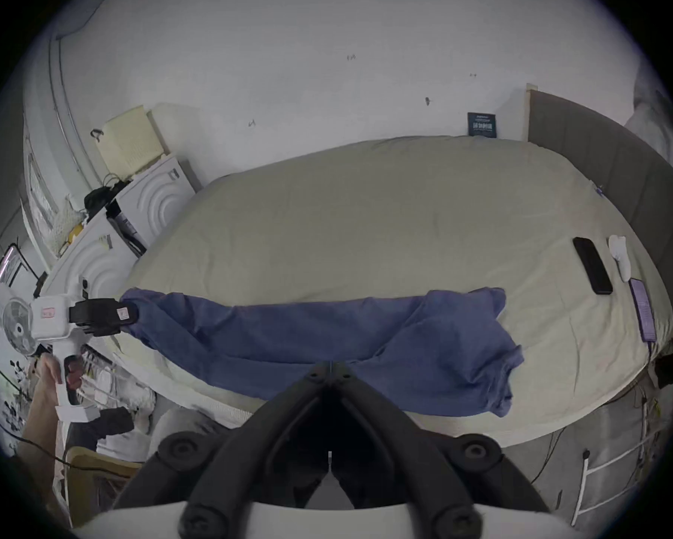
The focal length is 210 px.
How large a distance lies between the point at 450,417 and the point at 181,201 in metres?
1.629

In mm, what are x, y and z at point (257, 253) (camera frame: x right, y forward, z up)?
(-189, 484, 39)

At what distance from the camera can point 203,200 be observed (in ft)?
3.165

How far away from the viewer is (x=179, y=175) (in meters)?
1.091

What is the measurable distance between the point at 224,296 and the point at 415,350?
0.381 metres

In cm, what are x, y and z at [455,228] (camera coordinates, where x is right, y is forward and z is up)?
(24.4, 38.7, 8.4)

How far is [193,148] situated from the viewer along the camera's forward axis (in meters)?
1.111

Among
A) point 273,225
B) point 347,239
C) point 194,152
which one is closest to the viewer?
point 347,239

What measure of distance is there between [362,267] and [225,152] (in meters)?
1.324

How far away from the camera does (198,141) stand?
107.1 cm

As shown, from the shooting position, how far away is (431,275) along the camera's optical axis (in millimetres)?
330

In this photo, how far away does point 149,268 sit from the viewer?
63.9 centimetres

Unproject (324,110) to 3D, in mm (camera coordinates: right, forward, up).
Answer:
(-60, 918, 834)

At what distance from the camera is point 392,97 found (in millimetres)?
818

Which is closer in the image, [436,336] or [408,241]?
[436,336]

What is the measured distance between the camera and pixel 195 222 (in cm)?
76.3

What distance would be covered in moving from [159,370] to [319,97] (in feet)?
4.214

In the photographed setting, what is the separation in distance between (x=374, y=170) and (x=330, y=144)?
1.811ft

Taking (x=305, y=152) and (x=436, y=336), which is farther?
(x=305, y=152)

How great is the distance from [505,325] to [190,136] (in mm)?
1782

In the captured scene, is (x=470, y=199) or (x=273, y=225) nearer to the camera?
(x=470, y=199)

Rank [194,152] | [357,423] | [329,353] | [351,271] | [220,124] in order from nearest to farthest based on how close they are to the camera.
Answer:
[357,423]
[329,353]
[351,271]
[220,124]
[194,152]

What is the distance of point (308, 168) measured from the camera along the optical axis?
830mm
